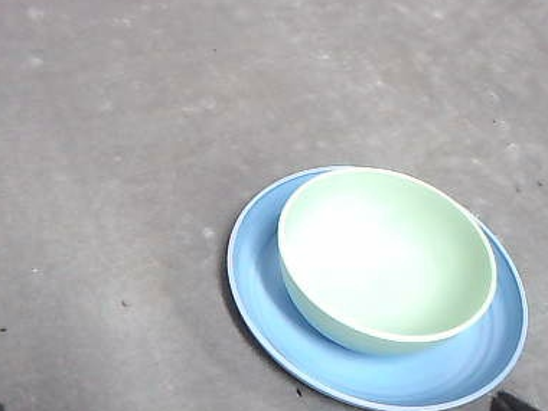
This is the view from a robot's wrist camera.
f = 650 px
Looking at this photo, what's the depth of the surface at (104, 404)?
14.2 inches.
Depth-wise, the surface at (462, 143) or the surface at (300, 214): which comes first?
The surface at (300, 214).
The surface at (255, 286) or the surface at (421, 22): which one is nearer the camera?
The surface at (255, 286).
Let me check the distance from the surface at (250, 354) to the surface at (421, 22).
17.7 inches.
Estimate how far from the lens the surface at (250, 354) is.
15.9 inches.
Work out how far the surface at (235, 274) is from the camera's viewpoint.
16.7 inches.
